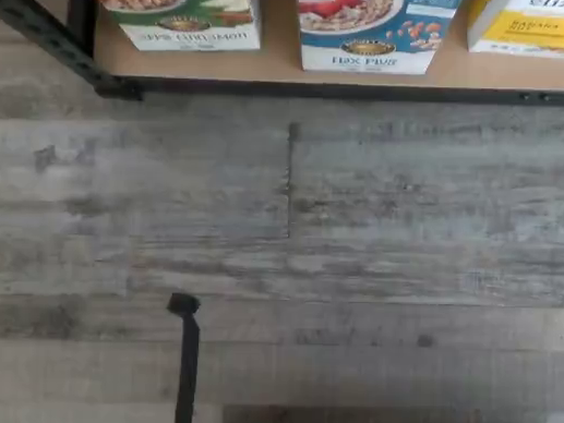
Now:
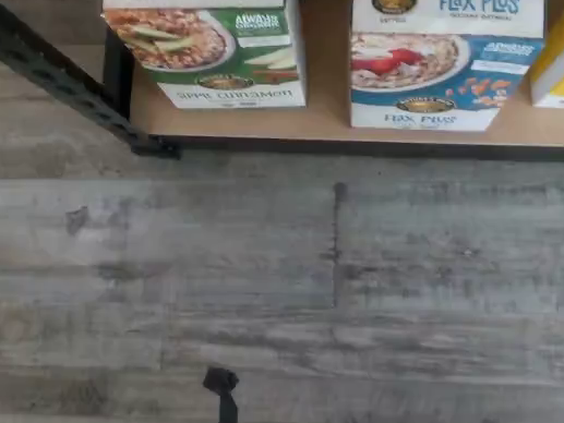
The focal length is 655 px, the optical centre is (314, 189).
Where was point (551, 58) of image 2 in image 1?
[483, 5]
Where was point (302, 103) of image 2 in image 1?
[257, 45]
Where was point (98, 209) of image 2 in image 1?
[65, 148]
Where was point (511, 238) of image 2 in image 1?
[448, 173]
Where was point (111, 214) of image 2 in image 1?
[77, 153]
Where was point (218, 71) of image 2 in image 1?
[176, 13]
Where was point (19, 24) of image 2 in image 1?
out of view
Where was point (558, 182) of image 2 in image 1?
[491, 122]
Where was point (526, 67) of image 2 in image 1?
[453, 10]
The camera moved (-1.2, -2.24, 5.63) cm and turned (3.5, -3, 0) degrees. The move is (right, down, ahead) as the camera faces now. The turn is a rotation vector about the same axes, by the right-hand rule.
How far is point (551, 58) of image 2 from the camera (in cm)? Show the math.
Same point in image 1: (483, 5)
Lens distortion: small
Without the rotation = (483, 5) rotated by (-3.5, 3, 0) degrees = (517, 45)
Shift in x = 517 − 551 = -34 px
Pixels from centre = 517 − 314 = 203 px
Depth = (focal length × move right − pixels from centre × move ahead) / shift = (655 × (-1.2) − 203 × 5.63) / (-34) = (-786 − 1142.89) / (-34) = -1928.89 / (-34) = 56.7 cm
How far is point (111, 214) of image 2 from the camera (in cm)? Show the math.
Same point in image 1: (77, 153)
Lens distortion: small
Without the rotation = (77, 153) rotated by (-3.5, 3, 0) degrees = (115, 193)
Shift in y = 193 − 214 = -21 px
Pixels from centre = 193 − 189 = 4 px
Depth = (focal length × move down − pixels from centre × move ahead) / shift = (655 × (-2.24) − 4 × 5.63) / (-21) = (-1467.2 − 22.52) / (-21) = -1489.72 / (-21) = 70.9 cm
